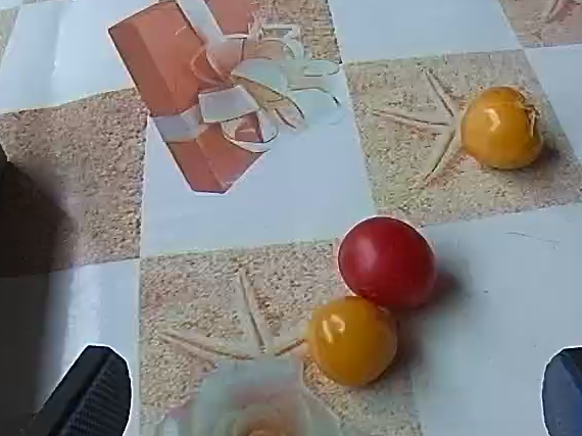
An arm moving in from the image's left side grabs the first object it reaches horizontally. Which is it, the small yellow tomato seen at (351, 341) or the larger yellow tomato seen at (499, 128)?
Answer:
The small yellow tomato.
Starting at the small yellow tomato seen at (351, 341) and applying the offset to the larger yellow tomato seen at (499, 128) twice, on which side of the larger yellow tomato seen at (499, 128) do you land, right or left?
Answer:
Right.
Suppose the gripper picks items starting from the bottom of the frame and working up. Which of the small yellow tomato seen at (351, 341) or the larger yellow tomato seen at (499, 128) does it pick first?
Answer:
The small yellow tomato.
